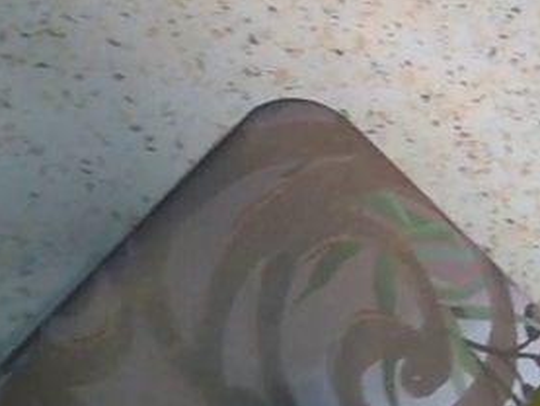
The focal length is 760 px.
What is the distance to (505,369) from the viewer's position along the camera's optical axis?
5.26 inches

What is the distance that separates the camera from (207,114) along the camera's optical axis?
218 millimetres

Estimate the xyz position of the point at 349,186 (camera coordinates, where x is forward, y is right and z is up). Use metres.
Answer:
(0.130, 0.013, 0.003)

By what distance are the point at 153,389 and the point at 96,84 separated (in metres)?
0.12

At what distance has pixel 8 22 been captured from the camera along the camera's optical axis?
201mm

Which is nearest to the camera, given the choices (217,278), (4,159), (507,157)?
(217,278)

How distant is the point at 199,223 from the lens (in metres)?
0.12

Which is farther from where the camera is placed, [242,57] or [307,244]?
[242,57]

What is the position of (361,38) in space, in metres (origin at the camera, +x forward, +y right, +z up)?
(0.245, 0.028, 0.052)

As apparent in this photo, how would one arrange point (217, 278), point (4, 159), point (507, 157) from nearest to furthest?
1. point (217, 278)
2. point (4, 159)
3. point (507, 157)

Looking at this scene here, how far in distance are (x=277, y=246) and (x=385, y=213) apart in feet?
0.07

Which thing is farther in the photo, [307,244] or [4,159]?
[4,159]

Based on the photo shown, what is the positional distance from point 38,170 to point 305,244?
0.10 meters

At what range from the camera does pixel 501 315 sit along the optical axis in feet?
0.45

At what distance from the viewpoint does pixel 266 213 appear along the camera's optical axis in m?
0.12

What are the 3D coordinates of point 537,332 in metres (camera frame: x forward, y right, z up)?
(0.138, 0.044, -0.021)

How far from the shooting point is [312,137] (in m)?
0.13

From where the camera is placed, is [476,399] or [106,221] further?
[106,221]

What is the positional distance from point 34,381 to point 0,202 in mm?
96

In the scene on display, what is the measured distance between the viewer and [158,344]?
0.369 feet

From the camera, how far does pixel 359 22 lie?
0.25 metres

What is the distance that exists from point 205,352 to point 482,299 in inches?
1.93

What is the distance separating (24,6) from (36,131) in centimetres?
3.7
